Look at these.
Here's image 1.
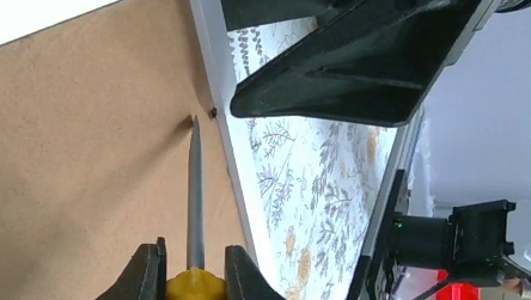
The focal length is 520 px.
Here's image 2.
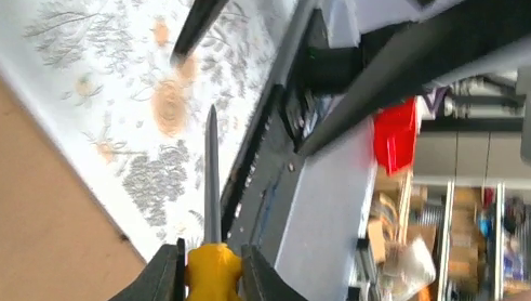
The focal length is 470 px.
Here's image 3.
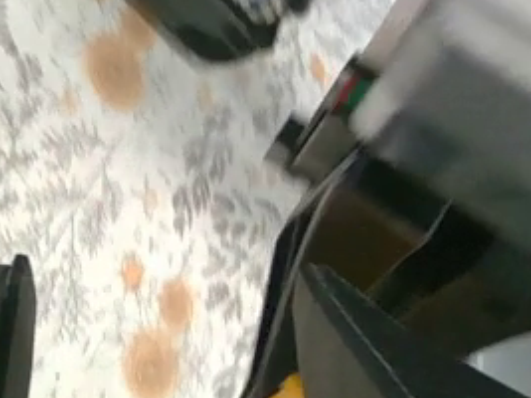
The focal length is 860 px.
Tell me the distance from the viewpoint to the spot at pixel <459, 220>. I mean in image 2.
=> Around 432.8cm.
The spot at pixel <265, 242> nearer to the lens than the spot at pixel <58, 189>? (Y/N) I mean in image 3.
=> N.
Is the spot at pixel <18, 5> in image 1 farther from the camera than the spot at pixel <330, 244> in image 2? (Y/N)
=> N.
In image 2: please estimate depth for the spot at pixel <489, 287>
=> Around 404.2cm.
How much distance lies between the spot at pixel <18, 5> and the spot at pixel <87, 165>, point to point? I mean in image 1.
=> Around 5.2cm.
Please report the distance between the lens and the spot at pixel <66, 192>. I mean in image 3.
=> Around 45.2cm.
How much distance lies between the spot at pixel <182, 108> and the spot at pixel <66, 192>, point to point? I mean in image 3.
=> Around 11.4cm.
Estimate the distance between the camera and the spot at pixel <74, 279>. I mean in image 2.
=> Around 22.8cm.
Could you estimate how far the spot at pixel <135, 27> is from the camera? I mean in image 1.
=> Around 18.0cm.
